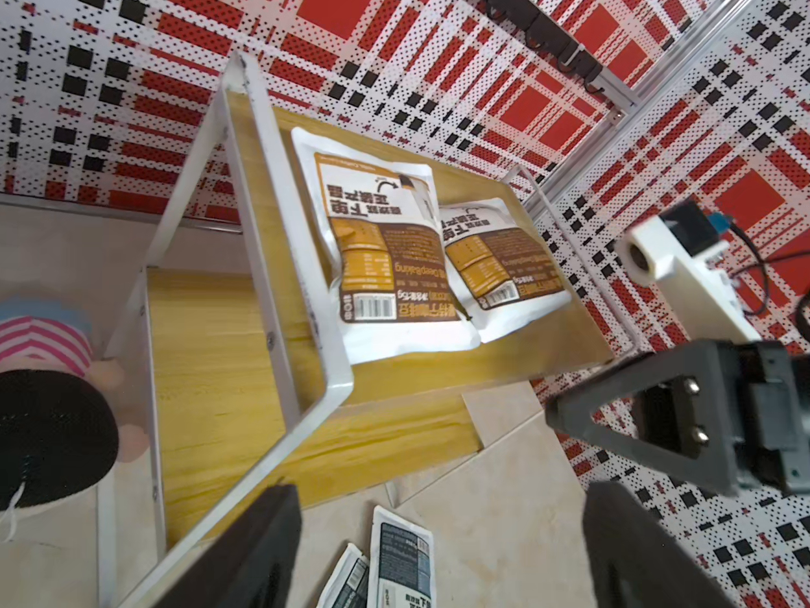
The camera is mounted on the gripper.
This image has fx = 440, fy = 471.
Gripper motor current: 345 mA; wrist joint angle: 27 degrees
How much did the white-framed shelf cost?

I can't tell the shelf's price from a photo.

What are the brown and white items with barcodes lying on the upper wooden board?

Packaged pouches

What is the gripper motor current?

345 mA

Is the target, the spot at (8, 438), left or right of where the fingers are? Answer in JSON.

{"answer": "left"}

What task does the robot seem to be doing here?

It seems to be handling or arranging packets on a small shelf.

how far away is the spot at (8, 438) from the camera in this shot
(in centimeters) Round it. Answer in JSON.

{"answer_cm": 29}

